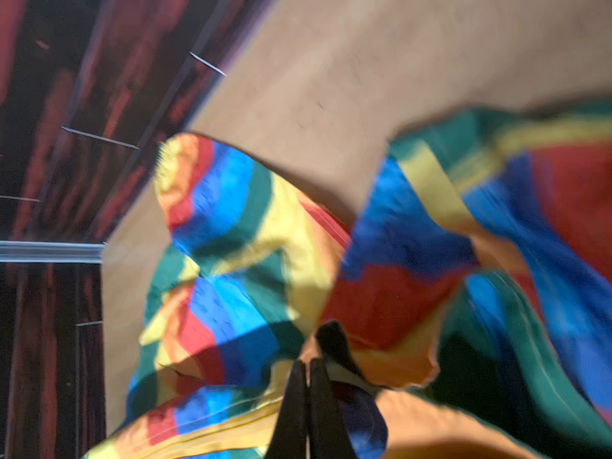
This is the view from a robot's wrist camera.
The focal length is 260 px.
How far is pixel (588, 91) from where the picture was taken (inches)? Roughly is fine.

6

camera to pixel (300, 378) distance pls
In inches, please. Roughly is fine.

3

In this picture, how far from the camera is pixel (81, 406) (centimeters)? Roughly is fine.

64

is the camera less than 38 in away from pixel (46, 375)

Yes

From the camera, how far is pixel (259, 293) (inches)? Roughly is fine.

11

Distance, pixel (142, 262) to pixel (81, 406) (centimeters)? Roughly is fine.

41

